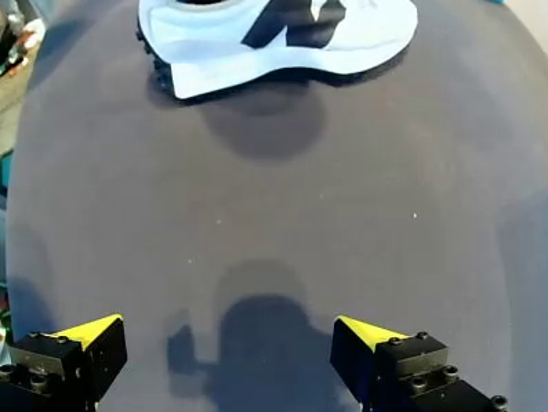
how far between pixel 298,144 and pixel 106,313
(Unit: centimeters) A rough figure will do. About 22 cm
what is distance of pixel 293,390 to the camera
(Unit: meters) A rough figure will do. About 0.19 m
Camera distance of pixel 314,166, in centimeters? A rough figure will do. About 24 cm
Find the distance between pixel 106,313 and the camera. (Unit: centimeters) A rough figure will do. About 20 cm
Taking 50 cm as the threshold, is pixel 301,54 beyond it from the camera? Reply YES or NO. NO
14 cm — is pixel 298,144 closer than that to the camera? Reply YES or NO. NO
